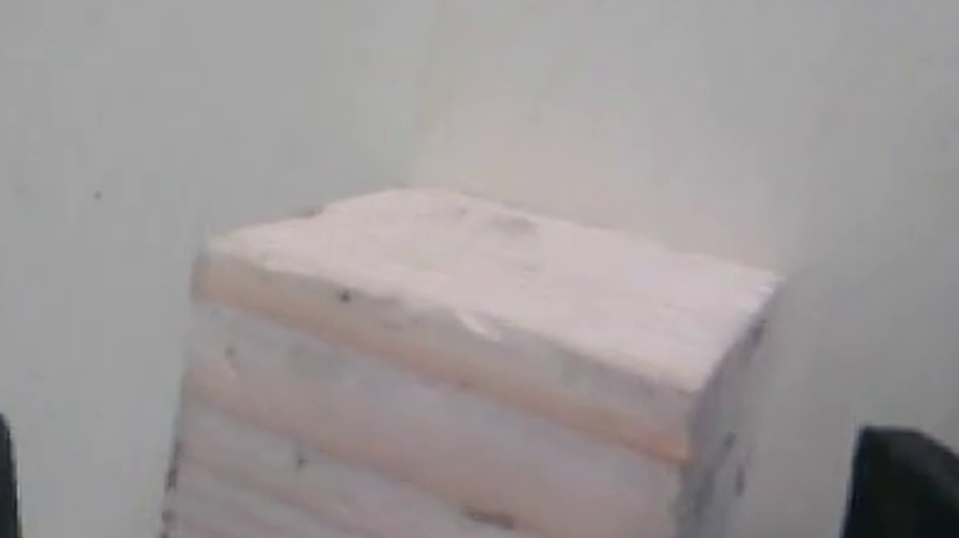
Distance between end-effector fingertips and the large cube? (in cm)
My estimate: 1.7 cm.
